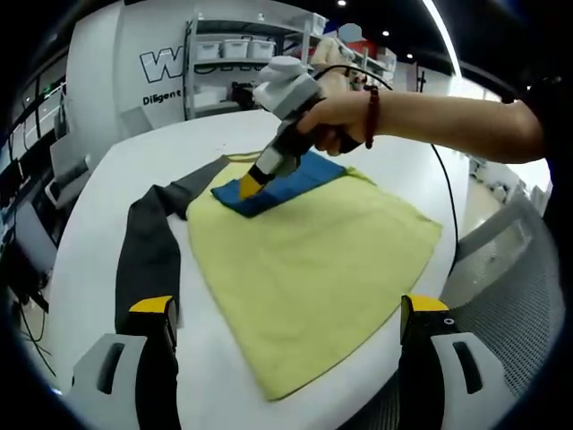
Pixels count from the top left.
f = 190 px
1. Report the point-to-point distance between the surface at (387, 201) and the surface at (149, 303). Measure in mm. Return JSON.
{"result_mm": 373}
2. what depth is the surface at (387, 201) at
Measure in mm. Return JSON.
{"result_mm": 329}
3. Estimate depth: the surface at (149, 303). Measure in mm. Return JSON.
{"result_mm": 80}
4. Is the surface at (397, 74) more remote from the camera than the surface at (205, 367)? Return JSON.
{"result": true}
5. What's the camera depth reading for the surface at (407, 76) (mm)? Return JSON.
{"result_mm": 1528}
6. As seen in the photo, which lies farther from the camera: the surface at (214, 156) or the surface at (187, 305)? Return JSON.
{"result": "surface at (214, 156)"}
